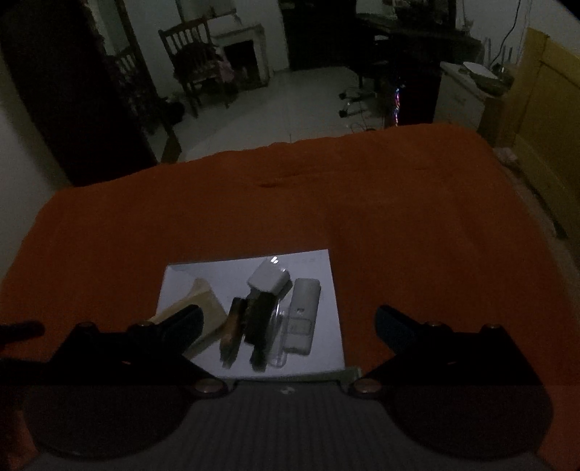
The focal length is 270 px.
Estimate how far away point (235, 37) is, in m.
1.889
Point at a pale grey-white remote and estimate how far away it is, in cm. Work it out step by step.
Location: (303, 309)
Opposite edges: (288, 313), (315, 318)
Size in pixels = √((315 − 288)² + (318 − 313)²) = 27 px
Real size ≈ 4.4 cm
Distance = focal length × real size ÷ size in pixels = 270 × 4.4 ÷ 27 = 44.0 cm
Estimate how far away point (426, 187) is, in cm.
59.8
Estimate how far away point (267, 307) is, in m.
0.424
